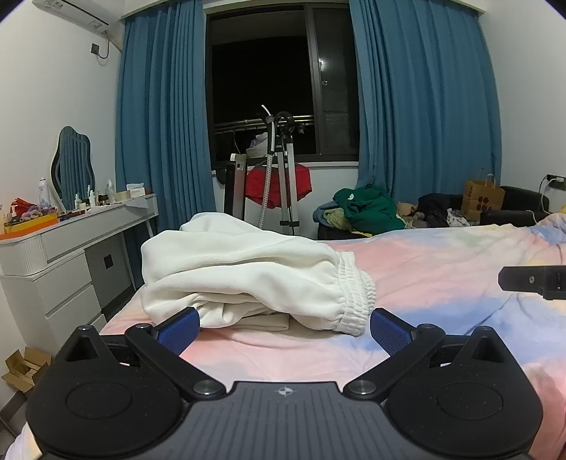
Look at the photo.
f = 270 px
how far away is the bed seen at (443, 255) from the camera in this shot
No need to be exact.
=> I'd say 0.6 m.
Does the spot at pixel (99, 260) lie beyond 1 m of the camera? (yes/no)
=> yes
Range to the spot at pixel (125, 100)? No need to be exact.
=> Estimated at 1.8 m.
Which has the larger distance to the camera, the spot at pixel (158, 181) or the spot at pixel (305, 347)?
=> Looks like the spot at pixel (158, 181).
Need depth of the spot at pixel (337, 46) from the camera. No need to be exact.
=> It's roughly 1.8 m from the lens.
